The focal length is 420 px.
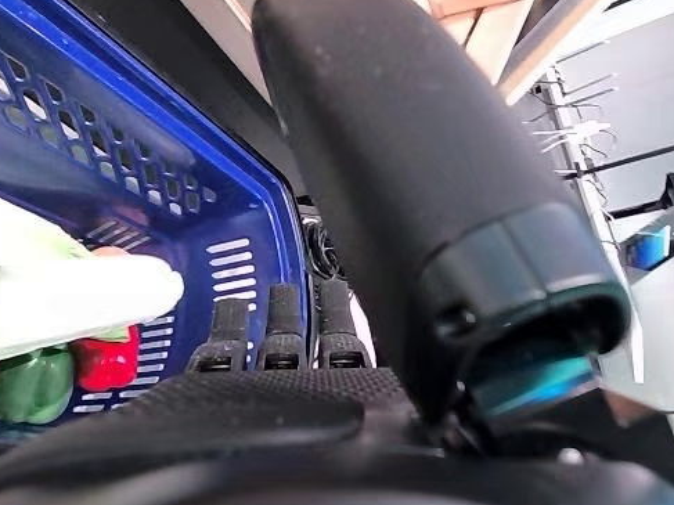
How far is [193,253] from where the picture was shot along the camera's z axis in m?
0.483

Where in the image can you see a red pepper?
(107, 361)

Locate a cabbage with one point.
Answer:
[15,310]

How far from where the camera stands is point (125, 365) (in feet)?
1.452

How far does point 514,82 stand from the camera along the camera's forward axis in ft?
1.746

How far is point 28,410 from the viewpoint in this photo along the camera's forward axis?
38.3 centimetres
